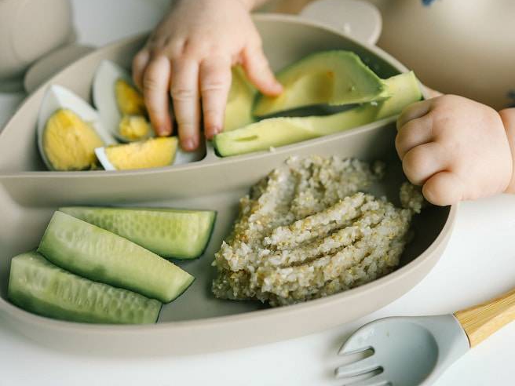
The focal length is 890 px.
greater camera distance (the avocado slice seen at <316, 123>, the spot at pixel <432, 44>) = the spot at pixel <432, 44>
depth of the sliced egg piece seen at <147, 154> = 0.388 meters
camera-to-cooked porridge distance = 0.352 meters
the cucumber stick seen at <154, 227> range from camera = 0.355 meters
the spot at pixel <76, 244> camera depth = 0.340 meters
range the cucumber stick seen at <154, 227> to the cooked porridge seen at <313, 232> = 0.064 meters
